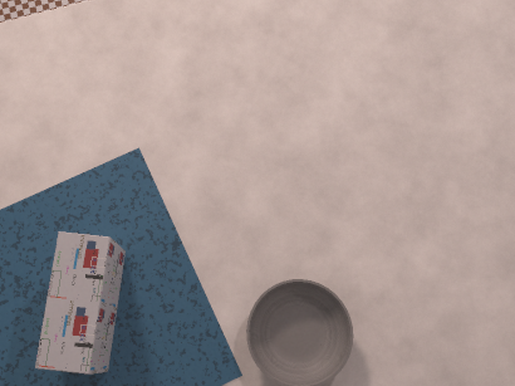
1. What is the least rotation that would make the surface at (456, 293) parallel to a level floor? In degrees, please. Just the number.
0
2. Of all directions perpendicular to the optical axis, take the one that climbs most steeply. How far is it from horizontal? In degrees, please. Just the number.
13
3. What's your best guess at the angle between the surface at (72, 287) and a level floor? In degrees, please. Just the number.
0
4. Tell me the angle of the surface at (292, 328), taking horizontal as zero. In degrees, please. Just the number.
0
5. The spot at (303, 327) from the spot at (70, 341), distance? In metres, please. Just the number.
0.281
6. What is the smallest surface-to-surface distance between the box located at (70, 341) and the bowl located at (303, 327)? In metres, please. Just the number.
0.161
